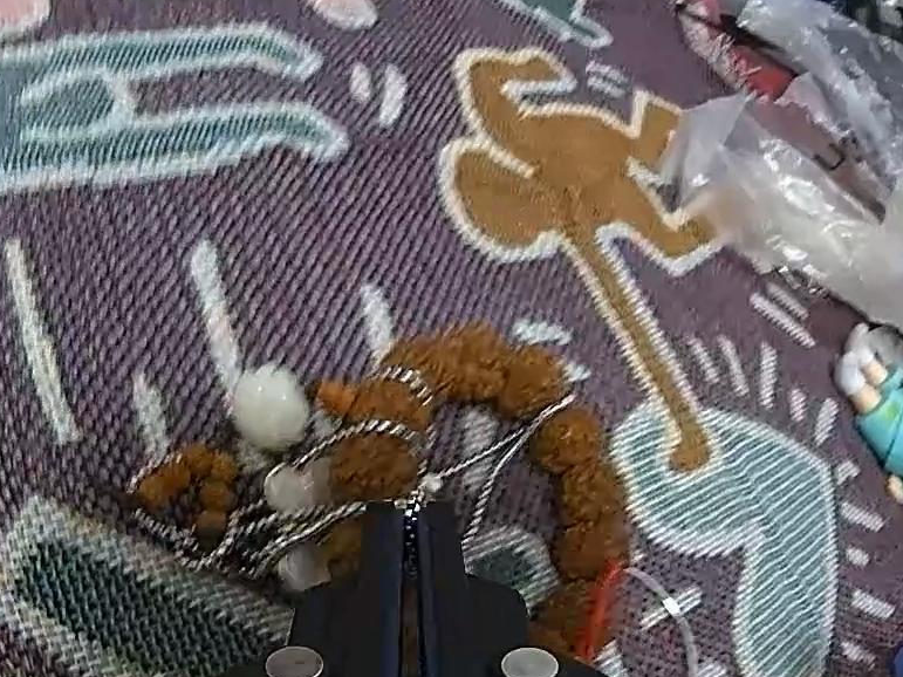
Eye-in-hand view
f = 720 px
Can you tell me if the white bead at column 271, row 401 is too wide for a gripper that opens to 0.03 m? Return a boolean.
Answer:
False
Move the white bead, not the camera: which way, horizontally, gets it centred in the image?
Answer:
Right.
